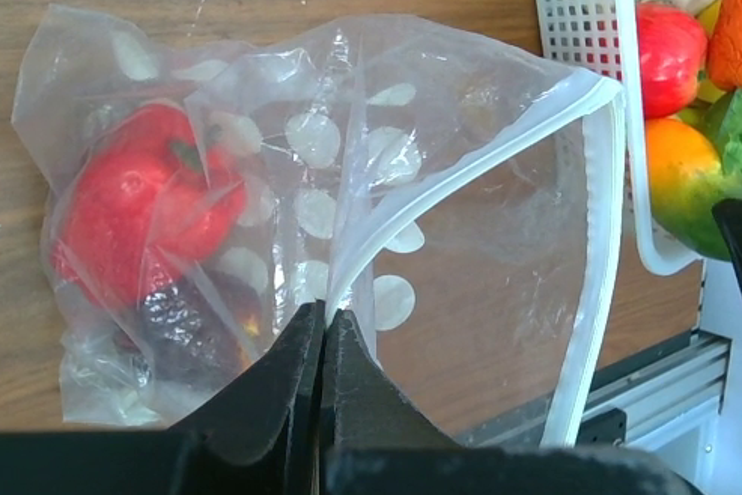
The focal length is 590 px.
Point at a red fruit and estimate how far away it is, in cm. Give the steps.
Location: (673, 41)
Edges: (670, 6), (677, 110)
Size in the image = √((677 − 670)² + (110 − 6)²) = 104 px
True size ≈ 6.6 cm
Distance = focal length × true size / size in the image = 590 × 6.6 / 104 = 37.4 cm
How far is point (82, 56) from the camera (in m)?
0.285
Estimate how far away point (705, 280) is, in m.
0.679
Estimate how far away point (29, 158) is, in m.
0.286
